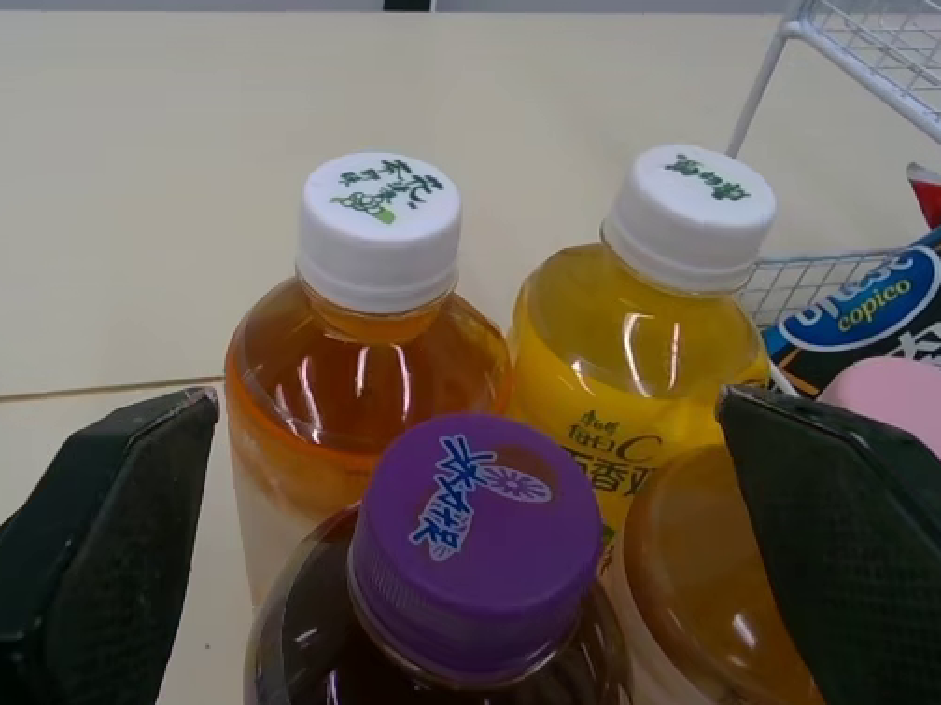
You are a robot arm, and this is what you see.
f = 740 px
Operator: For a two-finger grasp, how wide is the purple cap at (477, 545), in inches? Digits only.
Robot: 1.0
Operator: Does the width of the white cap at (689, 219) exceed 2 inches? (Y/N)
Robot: N
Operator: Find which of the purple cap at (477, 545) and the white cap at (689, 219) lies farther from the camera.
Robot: white cap
